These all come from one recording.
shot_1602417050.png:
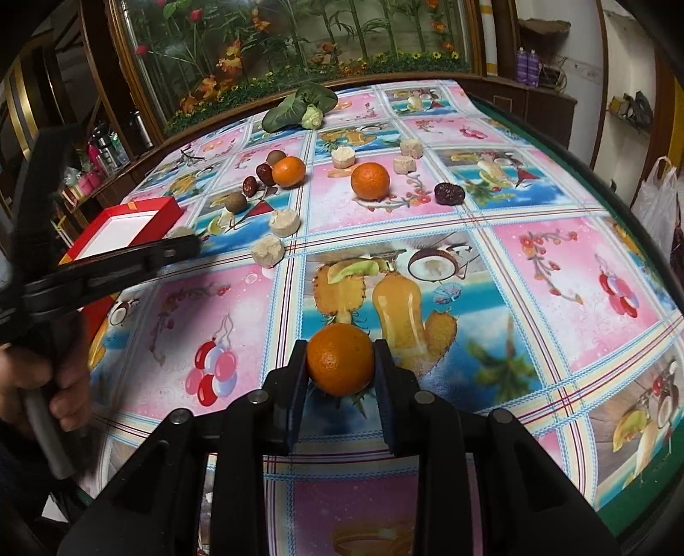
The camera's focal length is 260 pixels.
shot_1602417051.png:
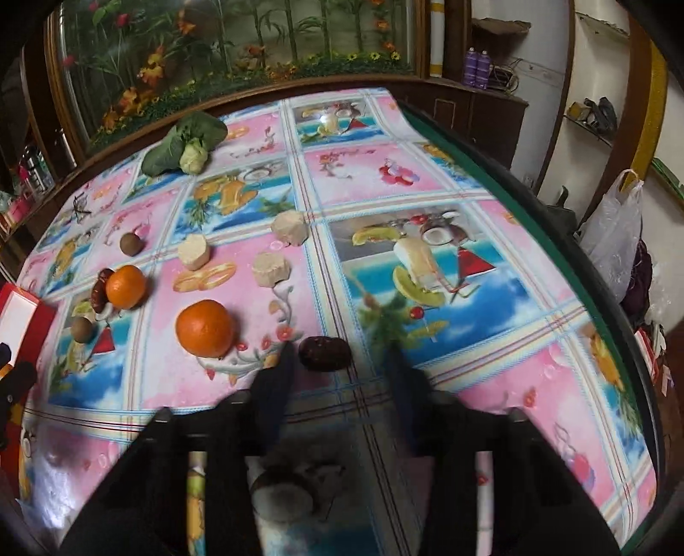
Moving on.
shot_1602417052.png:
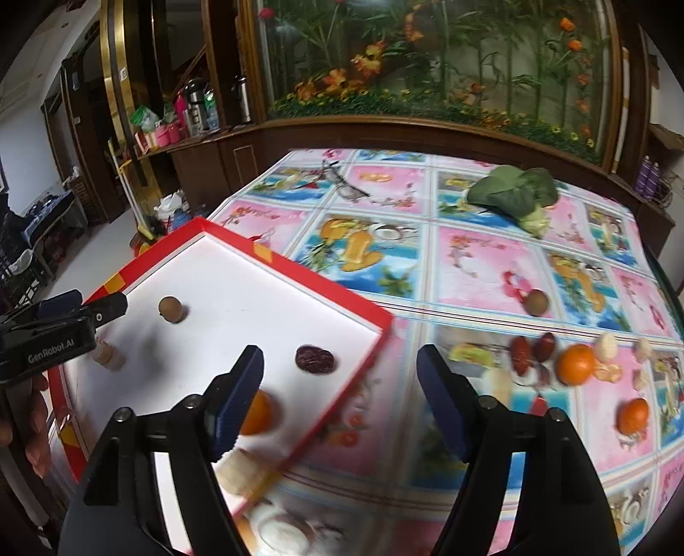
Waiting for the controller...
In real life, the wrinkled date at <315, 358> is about 1 inch long.
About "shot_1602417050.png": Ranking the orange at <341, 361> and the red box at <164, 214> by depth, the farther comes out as the red box.
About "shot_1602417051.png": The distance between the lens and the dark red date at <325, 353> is 5 inches.
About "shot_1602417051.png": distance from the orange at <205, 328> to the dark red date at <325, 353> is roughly 2 inches
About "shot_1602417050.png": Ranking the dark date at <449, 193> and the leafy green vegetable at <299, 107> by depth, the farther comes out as the leafy green vegetable.
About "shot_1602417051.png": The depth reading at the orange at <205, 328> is 5 inches.
